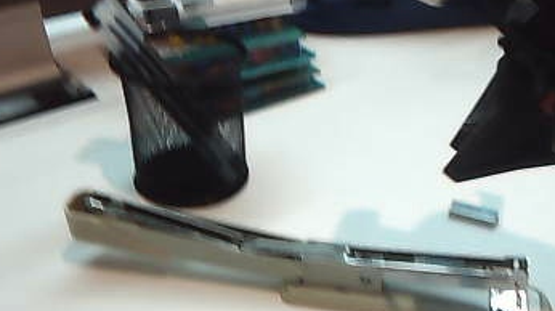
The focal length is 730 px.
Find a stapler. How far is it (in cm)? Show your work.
Position in the image: (300, 260)
Opposite edges: (68, 229), (551, 304)
Apparent size = √((551 − 68)² + (304 − 229)²) = 489 px
Actual size ≈ 29.8 cm
Depth = focal length × actual size ÷ apparent size = 730 × 29.8 ÷ 489 = 44.5 cm
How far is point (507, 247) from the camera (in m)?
0.490
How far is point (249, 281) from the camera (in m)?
0.454
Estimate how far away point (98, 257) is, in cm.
46.6
